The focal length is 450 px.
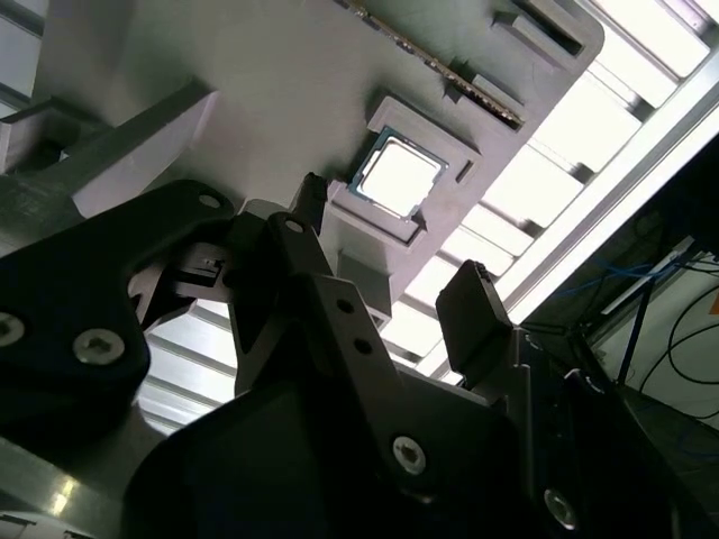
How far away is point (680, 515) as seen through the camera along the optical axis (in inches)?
3.12

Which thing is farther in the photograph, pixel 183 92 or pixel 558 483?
pixel 183 92

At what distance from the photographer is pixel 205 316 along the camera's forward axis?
0.295m

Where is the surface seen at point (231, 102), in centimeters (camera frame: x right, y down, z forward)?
(-6.1, -7.9, 21.3)

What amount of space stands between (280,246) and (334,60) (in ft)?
0.439

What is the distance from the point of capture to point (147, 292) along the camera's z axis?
0.290 feet

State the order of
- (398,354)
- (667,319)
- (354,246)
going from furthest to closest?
1. (667,319)
2. (398,354)
3. (354,246)

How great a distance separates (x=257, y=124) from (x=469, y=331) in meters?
0.148

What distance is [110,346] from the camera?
0.208 feet

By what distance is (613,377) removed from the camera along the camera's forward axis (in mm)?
1298

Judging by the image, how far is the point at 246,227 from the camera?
0.367 ft

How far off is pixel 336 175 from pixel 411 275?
7.7cm

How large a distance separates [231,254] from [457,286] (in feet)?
0.258

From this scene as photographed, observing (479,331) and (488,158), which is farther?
(488,158)

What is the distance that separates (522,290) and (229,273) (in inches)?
8.77

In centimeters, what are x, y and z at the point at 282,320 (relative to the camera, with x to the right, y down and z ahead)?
(-1.6, 1.1, 9.5)

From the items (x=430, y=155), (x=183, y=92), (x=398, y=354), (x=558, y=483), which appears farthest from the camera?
(x=398, y=354)

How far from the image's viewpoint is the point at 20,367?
5.6cm

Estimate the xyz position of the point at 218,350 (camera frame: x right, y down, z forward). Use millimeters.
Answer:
(-98, 59, 310)

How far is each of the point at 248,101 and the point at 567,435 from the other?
193 millimetres

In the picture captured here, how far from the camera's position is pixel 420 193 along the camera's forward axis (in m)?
0.224

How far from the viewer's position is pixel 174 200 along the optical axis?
0.101 m

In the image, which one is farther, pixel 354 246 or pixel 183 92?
pixel 354 246
